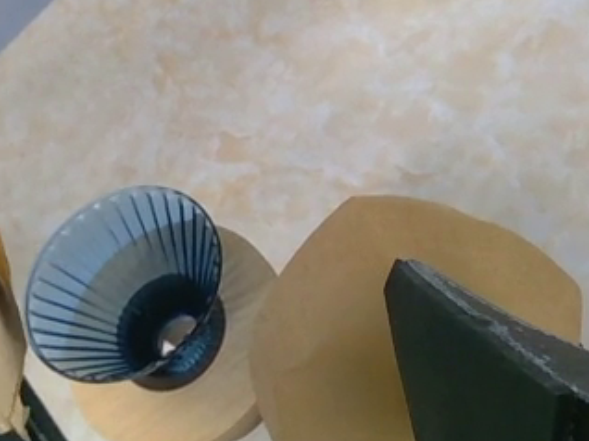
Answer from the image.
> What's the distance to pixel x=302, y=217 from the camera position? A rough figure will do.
It's about 54 cm away.
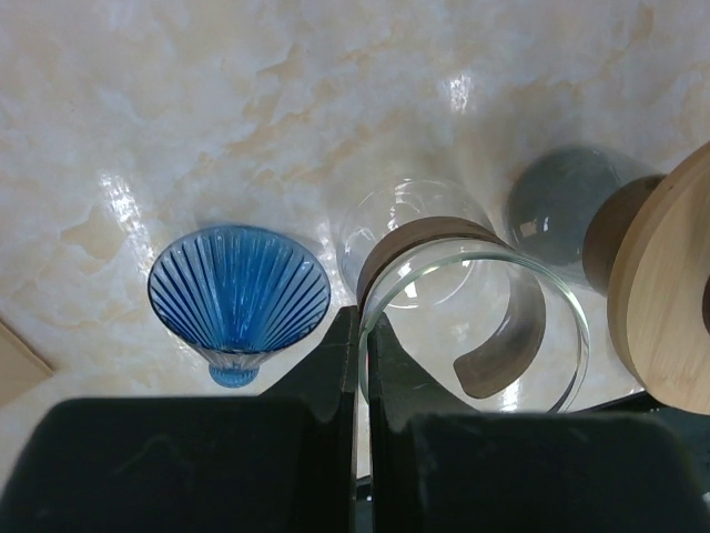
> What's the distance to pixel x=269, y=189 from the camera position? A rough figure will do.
It's about 26 cm away.
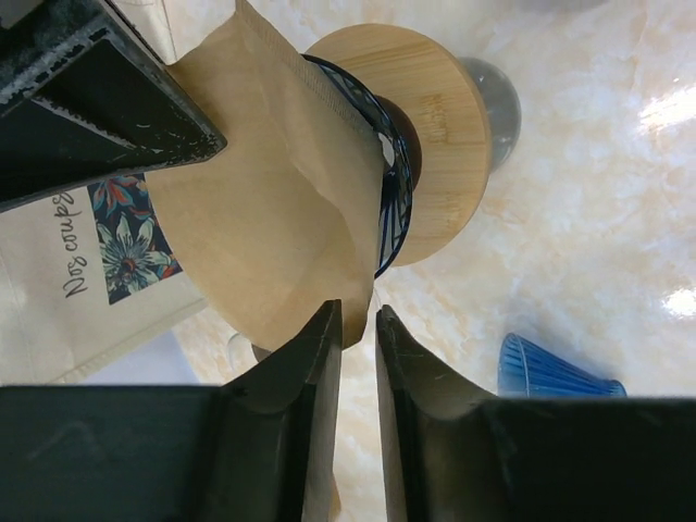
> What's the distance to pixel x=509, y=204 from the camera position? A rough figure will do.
It's about 33 cm away.
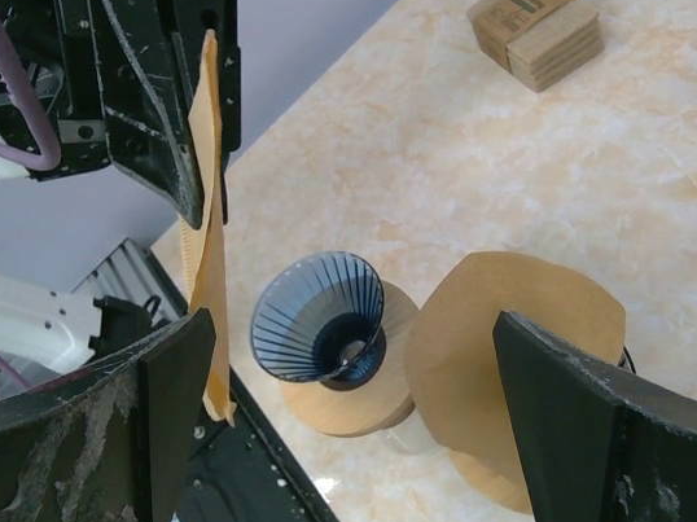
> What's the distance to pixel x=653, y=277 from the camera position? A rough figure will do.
It's about 44 cm away.
